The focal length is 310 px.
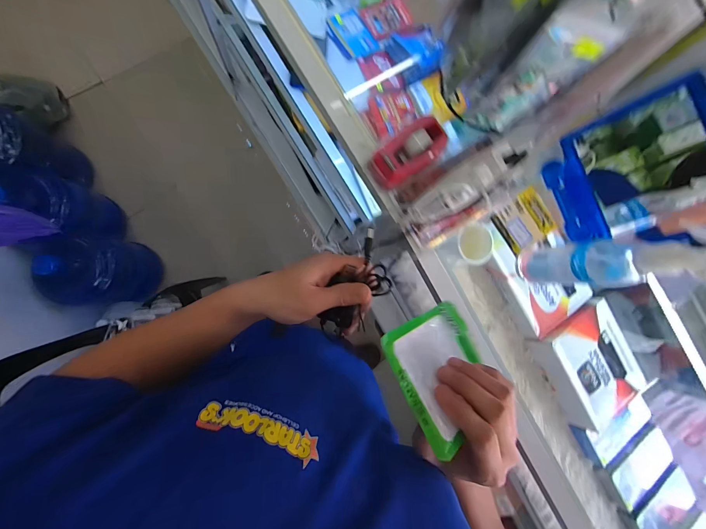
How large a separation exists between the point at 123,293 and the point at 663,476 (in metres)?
1.716

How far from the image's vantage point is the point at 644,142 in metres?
1.199

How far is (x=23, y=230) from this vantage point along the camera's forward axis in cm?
79.9

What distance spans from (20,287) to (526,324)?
1.317 m

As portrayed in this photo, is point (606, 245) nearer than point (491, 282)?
Yes

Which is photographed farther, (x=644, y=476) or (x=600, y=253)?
(x=644, y=476)

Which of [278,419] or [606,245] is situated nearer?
[278,419]

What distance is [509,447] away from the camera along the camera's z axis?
25.1cm

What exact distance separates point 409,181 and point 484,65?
147mm

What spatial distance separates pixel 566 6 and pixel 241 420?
1.287 ft

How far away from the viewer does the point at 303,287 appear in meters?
0.297

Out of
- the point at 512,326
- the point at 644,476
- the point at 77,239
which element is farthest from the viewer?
the point at 77,239

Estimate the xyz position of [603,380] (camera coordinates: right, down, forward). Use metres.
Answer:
(0.526, 0.243, 0.649)

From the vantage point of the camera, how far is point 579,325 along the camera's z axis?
69.0 cm

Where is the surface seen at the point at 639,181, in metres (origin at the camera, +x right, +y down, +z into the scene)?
(1.160, -0.336, 1.255)

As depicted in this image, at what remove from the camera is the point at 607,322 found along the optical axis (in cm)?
66.5

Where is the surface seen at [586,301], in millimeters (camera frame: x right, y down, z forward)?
(517, 81, 684)

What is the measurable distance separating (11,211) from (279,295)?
91.1 centimetres

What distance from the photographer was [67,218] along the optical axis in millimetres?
1033

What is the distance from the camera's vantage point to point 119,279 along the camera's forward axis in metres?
1.102

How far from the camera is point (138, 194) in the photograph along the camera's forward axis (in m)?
1.645

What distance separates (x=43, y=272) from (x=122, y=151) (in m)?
0.959

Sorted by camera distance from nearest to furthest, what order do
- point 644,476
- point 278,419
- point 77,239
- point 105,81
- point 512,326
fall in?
point 278,419
point 512,326
point 644,476
point 77,239
point 105,81
